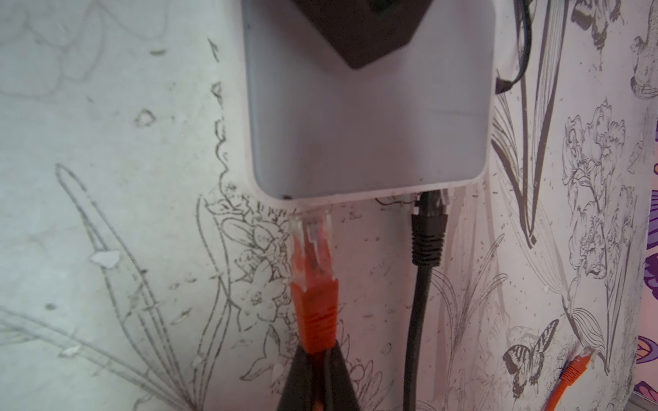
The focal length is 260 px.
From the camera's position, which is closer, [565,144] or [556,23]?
[556,23]

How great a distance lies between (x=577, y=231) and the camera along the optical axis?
239 millimetres

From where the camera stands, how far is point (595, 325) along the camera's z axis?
30.4 centimetres

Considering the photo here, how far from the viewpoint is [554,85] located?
0.18 meters

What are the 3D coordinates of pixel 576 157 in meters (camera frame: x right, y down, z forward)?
(0.195, -0.035, 0.215)

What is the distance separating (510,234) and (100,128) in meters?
0.21

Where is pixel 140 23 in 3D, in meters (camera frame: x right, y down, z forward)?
(-0.049, -0.044, 0.064)

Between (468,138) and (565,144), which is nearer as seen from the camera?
(468,138)

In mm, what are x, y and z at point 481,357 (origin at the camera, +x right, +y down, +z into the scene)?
(103, 97, 180)

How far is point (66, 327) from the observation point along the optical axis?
0.209 ft

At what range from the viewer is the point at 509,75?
153mm

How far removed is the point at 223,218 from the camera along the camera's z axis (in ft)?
0.27

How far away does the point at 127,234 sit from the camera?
2.69 inches

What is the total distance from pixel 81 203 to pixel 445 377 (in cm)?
19.3

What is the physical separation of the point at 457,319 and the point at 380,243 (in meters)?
0.08

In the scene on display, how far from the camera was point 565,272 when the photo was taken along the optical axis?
237 millimetres

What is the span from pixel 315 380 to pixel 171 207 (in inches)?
2.56

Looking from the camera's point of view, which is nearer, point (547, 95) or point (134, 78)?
point (134, 78)

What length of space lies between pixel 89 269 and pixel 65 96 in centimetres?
4.1

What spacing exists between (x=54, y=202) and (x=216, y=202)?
0.04 metres

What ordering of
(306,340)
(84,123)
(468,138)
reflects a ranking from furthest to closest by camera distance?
(468,138) → (306,340) → (84,123)

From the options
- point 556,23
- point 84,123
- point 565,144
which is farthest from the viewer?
point 565,144

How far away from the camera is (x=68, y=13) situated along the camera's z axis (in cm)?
5.7
